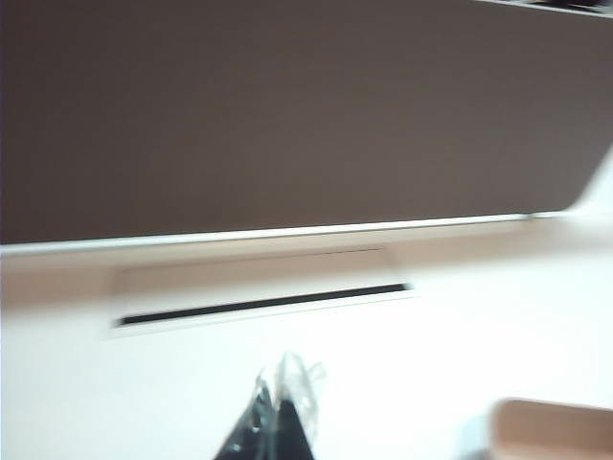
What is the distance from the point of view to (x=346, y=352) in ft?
1.64

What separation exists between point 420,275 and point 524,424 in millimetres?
245

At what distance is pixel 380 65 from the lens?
1.647 ft

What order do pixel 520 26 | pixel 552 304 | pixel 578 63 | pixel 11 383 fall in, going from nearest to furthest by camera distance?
pixel 11 383 → pixel 520 26 → pixel 578 63 → pixel 552 304

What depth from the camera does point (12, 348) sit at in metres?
0.45

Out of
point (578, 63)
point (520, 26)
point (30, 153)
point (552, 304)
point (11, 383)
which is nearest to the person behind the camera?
point (11, 383)

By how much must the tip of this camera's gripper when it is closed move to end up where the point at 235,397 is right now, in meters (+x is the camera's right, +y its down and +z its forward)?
(-0.070, 0.128, 0.341)

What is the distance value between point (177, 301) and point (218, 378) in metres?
0.12

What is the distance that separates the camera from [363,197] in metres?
0.63

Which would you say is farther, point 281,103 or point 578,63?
point 578,63

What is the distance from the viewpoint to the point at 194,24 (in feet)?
1.38

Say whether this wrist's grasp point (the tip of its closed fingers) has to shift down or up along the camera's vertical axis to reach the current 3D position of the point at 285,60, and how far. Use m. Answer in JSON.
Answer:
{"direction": "up", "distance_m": 0.221}

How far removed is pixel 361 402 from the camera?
0.45m

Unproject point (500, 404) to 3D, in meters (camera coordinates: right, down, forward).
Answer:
(0.176, 0.164, 0.413)

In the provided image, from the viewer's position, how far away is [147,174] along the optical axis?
511 mm

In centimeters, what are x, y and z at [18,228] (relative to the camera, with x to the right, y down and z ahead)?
(-34.7, -0.3, 51.2)

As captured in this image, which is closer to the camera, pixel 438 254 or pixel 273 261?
pixel 273 261

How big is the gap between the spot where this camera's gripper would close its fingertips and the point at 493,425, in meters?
0.38

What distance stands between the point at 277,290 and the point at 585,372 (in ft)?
1.27

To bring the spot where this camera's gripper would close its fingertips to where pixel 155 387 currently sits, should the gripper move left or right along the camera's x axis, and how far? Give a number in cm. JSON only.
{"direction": "left", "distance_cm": 14.8}

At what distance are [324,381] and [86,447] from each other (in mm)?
226

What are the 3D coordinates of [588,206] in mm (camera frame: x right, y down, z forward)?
(555, -50, 887)

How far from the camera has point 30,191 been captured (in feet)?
1.59

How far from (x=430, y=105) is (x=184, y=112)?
11.97 inches

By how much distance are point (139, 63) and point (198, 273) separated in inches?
10.37

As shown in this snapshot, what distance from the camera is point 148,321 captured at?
0.50 metres
